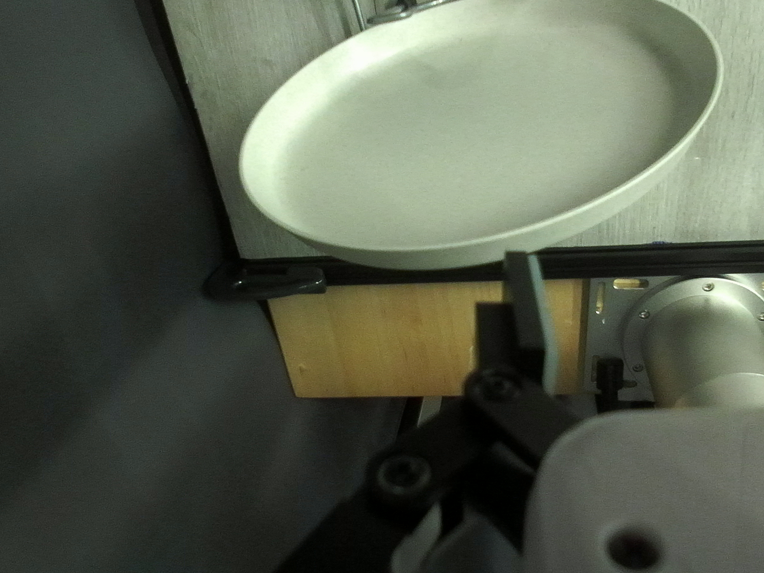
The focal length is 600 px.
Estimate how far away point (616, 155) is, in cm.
28.8
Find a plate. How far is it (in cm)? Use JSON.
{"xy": [489, 125], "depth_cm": 33.8}
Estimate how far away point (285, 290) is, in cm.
50.8
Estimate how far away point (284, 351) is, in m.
0.59
